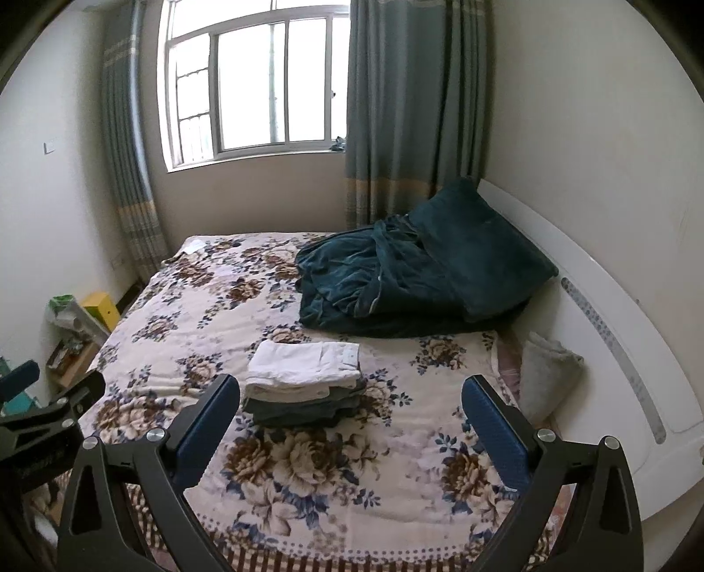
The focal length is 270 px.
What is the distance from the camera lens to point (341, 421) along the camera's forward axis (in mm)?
837

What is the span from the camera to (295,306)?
1228 mm

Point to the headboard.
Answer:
[616, 317]

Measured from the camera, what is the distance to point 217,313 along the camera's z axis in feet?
3.848

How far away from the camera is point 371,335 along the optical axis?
111.2 centimetres

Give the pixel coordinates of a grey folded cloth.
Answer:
(548, 374)

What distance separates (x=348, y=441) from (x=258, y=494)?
0.336m

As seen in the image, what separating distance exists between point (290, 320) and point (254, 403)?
44.9 cm

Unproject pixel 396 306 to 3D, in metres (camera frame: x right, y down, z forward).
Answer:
(0.203, 0.018, 1.073)

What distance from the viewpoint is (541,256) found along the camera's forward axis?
1.018 m

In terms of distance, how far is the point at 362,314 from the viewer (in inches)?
41.85

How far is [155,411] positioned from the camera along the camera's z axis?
2.454ft

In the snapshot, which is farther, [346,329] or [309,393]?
[346,329]

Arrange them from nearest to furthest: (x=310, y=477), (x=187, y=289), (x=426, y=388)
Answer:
(x=310, y=477) < (x=426, y=388) < (x=187, y=289)

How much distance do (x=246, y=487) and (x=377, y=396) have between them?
0.546 m

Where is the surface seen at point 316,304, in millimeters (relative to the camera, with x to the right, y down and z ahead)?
(-125, 8, 1138)

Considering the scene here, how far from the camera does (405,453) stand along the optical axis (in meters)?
0.746

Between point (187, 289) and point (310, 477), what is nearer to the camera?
point (310, 477)

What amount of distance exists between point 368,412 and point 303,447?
9.82 inches
